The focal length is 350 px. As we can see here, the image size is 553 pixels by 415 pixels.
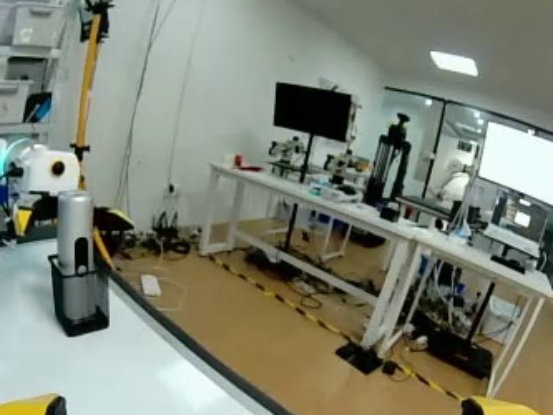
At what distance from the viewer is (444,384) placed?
164.7 centimetres

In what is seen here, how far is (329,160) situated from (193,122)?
49.68 inches

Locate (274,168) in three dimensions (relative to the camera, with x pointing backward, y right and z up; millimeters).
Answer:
(-3126, -14, 350)

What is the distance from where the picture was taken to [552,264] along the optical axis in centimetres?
431.3

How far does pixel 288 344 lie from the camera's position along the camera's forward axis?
182.1 centimetres

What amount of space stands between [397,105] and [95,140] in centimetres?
485.2

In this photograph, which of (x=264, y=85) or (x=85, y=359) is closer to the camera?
(x=85, y=359)

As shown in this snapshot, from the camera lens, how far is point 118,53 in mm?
2299

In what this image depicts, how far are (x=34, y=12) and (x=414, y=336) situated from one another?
2949 millimetres

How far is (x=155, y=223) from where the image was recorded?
297.4 cm

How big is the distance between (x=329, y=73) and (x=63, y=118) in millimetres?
3409

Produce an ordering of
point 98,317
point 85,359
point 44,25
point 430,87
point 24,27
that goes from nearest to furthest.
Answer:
point 85,359
point 98,317
point 24,27
point 44,25
point 430,87

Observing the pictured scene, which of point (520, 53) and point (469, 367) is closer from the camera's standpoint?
point (469, 367)

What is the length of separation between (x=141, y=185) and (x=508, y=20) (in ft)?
12.05

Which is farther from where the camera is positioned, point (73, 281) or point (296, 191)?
point (296, 191)

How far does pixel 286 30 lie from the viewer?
3.62 m

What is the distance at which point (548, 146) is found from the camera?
152.2 centimetres

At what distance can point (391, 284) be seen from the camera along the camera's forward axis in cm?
177.5

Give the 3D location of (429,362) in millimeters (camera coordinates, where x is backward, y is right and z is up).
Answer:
(-1849, 952, -923)

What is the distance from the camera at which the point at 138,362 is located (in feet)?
1.29

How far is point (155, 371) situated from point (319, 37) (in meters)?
4.49

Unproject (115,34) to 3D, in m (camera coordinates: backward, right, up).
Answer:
(-2.217, -1.183, 1.351)

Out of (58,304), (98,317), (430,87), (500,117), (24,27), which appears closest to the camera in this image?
(58,304)
